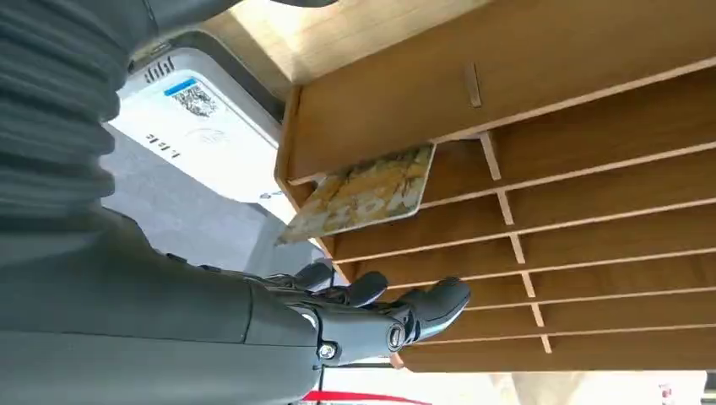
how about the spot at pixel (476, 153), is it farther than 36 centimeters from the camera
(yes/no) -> no
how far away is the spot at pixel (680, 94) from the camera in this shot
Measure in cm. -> 13.6 centimeters
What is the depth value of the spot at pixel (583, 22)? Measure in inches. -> 5.4 inches
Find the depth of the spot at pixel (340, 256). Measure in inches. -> 8.1 inches
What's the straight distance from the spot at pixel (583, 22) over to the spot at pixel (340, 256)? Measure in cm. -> 15.4 centimeters
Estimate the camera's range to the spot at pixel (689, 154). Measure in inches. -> 5.7 inches
